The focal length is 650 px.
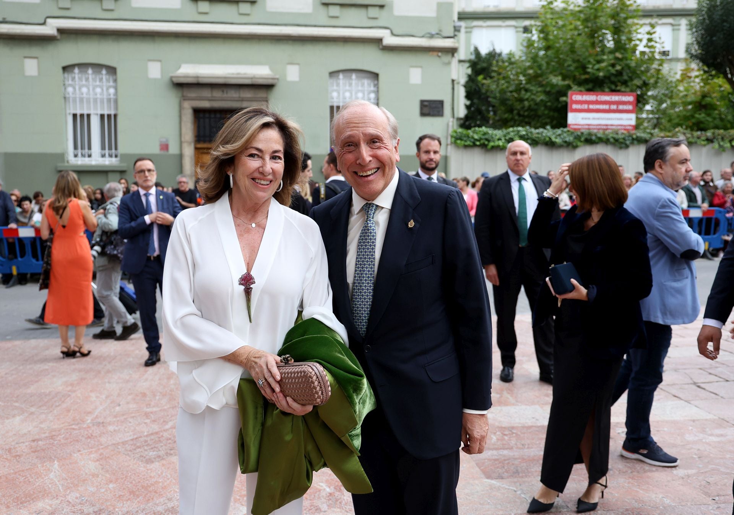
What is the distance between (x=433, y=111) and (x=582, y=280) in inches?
566

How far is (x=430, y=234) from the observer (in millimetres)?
2486

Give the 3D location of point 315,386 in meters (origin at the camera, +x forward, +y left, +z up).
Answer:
(2.13, 0.17, -0.42)

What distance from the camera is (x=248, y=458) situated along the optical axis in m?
2.31

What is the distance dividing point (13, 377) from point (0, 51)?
1285cm

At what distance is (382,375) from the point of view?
2445mm

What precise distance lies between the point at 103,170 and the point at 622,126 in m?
14.4

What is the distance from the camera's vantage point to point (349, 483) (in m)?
2.32

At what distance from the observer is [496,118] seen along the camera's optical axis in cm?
2933

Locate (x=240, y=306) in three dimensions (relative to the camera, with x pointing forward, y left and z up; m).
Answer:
(2.37, 0.46, -0.18)

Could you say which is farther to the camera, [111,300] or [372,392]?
[111,300]

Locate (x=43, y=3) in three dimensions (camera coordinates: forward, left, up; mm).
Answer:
(15781, 7882, 6194)

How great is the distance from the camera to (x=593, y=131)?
738 inches

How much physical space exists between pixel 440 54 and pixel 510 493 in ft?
49.3

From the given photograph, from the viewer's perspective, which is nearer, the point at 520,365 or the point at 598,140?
the point at 520,365

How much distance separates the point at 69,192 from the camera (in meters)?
7.15

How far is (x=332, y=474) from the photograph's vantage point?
4.10m

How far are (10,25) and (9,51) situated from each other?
0.62 metres

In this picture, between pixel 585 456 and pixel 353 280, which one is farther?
pixel 585 456

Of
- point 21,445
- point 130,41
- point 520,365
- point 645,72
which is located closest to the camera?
point 21,445

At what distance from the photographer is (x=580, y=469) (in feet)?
13.8

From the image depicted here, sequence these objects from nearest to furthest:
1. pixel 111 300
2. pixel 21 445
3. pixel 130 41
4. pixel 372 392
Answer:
pixel 372 392 < pixel 21 445 < pixel 111 300 < pixel 130 41

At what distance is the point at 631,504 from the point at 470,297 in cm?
201
